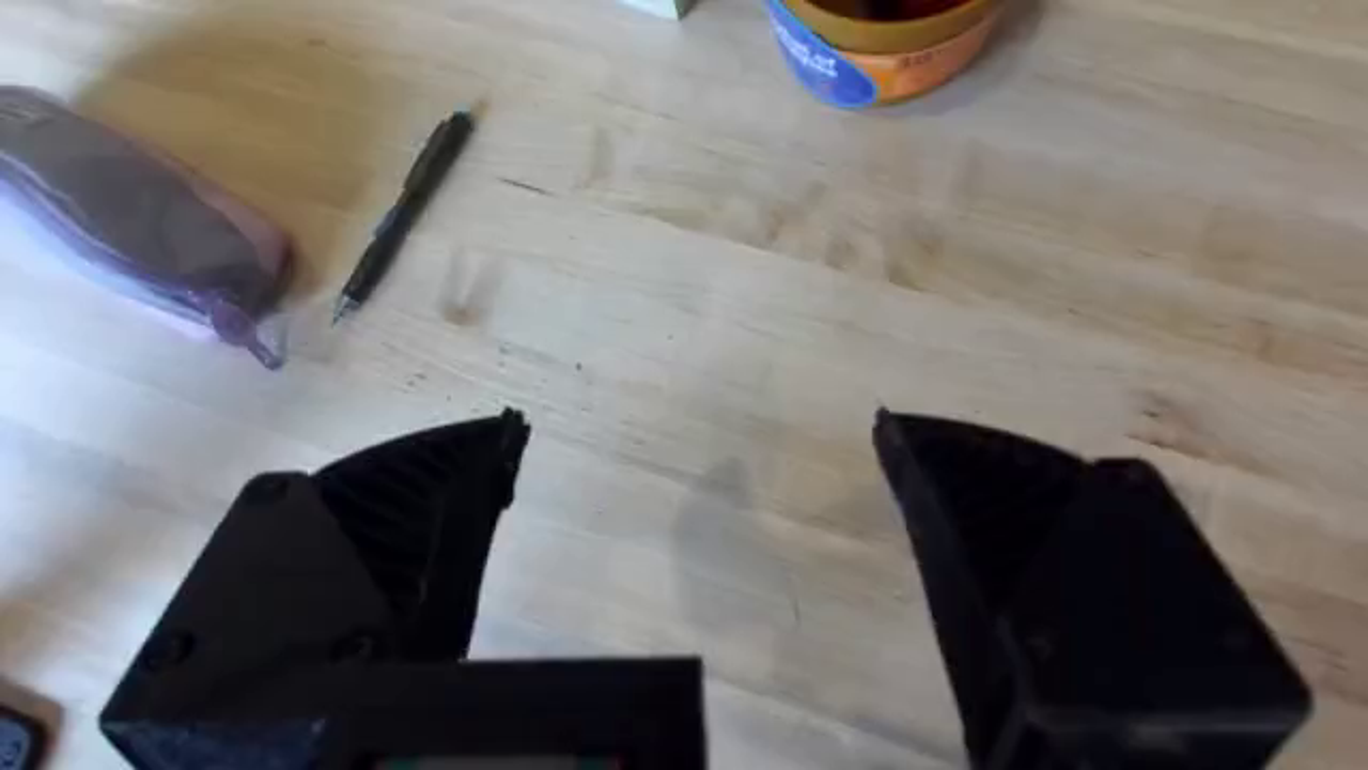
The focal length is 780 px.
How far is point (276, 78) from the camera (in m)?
0.50
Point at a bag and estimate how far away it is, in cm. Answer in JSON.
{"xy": [140, 214], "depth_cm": 40.2}
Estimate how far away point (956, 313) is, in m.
0.41
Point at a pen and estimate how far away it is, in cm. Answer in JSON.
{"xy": [402, 212], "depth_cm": 46.2}
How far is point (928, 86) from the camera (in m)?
0.42
